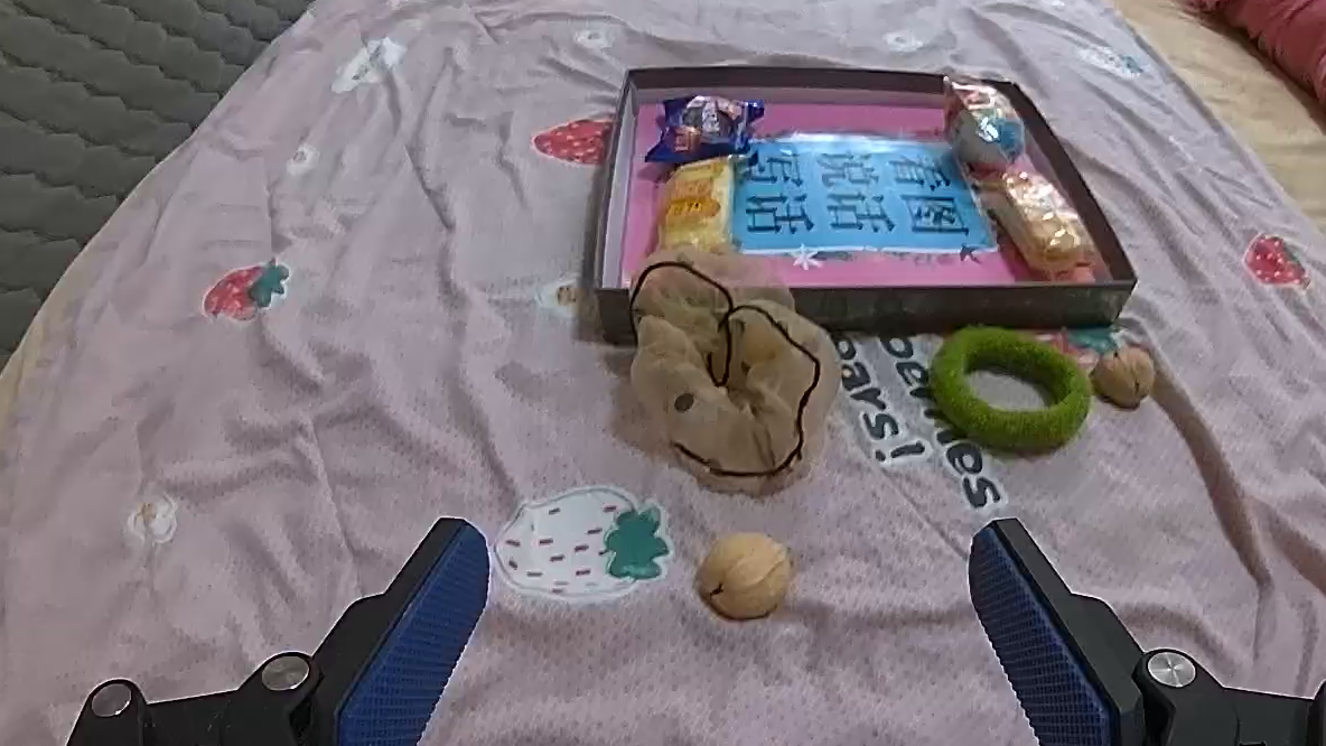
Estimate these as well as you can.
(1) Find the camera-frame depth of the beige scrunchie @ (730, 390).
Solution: 31.1 centimetres
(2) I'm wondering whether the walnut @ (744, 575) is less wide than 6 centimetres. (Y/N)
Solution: Y
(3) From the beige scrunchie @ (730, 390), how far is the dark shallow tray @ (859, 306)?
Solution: 8.5 centimetres
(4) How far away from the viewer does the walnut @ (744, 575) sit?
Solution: 24.7 centimetres
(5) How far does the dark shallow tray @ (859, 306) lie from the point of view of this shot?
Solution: 34.9 centimetres
